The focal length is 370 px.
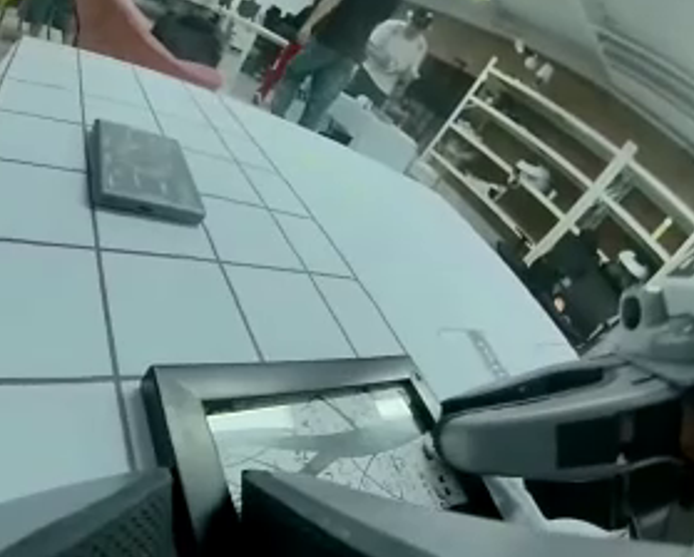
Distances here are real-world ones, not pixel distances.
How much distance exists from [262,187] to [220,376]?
0.213 meters

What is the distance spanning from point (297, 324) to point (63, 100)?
0.817 feet

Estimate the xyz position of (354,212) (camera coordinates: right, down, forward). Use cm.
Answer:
(0.9, -6.8, 40.2)

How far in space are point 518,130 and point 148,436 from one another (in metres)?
5.180

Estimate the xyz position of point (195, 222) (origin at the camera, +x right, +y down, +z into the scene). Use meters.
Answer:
(-0.087, -0.034, 0.208)

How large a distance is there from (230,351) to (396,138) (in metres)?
3.372

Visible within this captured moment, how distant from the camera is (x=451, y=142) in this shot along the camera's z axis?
5.163 metres

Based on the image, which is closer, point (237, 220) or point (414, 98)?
point (237, 220)

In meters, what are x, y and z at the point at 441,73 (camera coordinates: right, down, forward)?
(1.485, -2.870, 5.315)

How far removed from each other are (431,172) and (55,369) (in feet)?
18.675

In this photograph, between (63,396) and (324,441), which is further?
(324,441)

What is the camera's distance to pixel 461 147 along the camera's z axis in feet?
16.652

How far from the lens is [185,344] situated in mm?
142

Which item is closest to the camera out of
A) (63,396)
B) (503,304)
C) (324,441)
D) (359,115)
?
(63,396)

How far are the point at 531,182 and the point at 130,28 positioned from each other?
4.316m

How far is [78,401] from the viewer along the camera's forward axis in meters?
0.093

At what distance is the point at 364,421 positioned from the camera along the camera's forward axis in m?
0.176

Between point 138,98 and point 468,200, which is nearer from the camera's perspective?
point 138,98

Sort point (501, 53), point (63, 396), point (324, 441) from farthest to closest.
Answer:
point (501, 53) → point (324, 441) → point (63, 396)

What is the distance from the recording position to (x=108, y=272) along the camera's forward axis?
0.139m

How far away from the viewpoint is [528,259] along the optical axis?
4159mm

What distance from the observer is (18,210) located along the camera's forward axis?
0.412ft

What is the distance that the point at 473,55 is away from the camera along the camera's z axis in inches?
195.49
